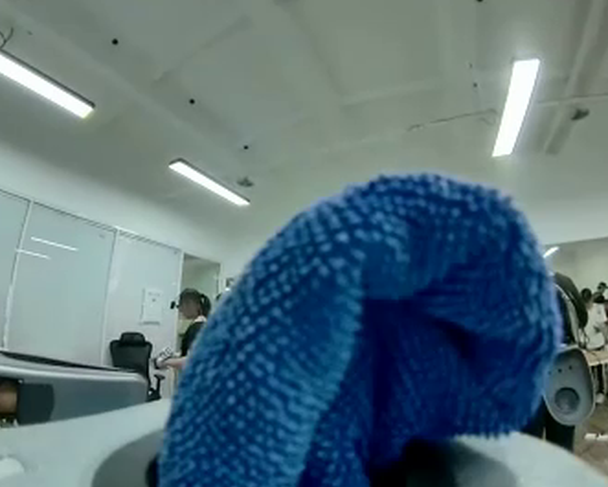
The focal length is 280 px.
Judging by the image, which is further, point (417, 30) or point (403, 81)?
point (403, 81)

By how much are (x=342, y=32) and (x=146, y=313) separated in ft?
12.533

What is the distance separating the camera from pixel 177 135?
3.117m

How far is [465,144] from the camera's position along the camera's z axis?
3.292 meters

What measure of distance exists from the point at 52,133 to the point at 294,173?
331.0 centimetres

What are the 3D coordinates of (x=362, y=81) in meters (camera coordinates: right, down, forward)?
(0.618, -1.652, 2.591)

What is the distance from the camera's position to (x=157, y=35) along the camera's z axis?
1931 millimetres

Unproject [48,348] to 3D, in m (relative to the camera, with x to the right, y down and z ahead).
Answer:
(-2.560, 1.075, 2.061)

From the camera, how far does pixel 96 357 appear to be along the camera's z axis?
2.538 metres

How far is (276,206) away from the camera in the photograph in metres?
4.625

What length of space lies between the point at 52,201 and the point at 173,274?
6.088 feet

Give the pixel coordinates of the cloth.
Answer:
[355,359]

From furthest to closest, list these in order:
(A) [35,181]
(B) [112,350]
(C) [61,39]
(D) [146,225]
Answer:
(D) [146,225] → (B) [112,350] → (A) [35,181] → (C) [61,39]

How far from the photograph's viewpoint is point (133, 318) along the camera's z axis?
120.16 inches

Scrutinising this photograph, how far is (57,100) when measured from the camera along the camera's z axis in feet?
4.872

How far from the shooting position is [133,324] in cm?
303.4

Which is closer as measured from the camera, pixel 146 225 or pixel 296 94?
pixel 296 94

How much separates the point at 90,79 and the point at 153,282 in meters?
2.540
